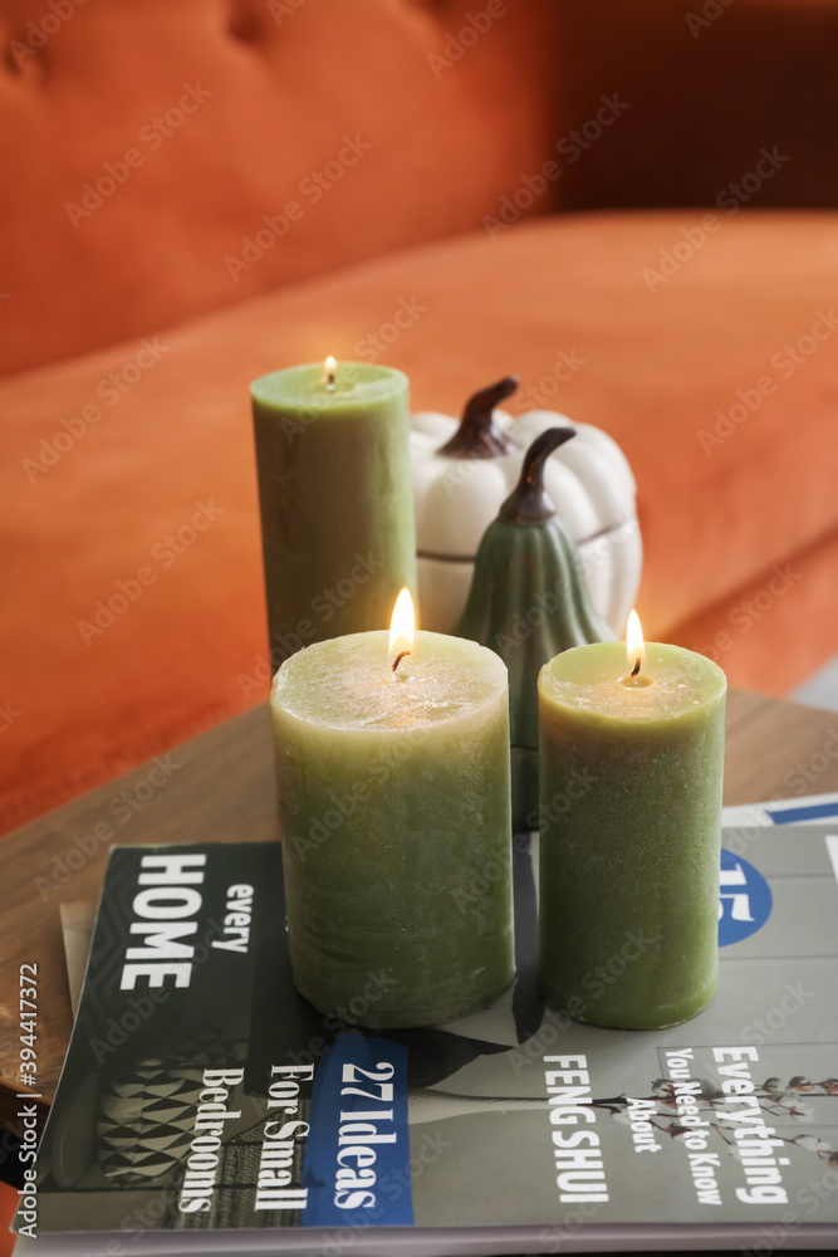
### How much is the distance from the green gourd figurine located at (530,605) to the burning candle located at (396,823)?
approximately 0.129 meters

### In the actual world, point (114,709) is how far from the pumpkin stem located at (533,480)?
approximately 0.285 meters

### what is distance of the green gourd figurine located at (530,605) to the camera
approximately 0.713 meters

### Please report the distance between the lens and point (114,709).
approximately 0.923 meters

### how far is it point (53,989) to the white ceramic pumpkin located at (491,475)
approximately 0.258 meters

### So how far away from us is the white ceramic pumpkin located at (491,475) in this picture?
approximately 0.806 meters

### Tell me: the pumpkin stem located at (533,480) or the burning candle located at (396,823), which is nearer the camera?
the burning candle

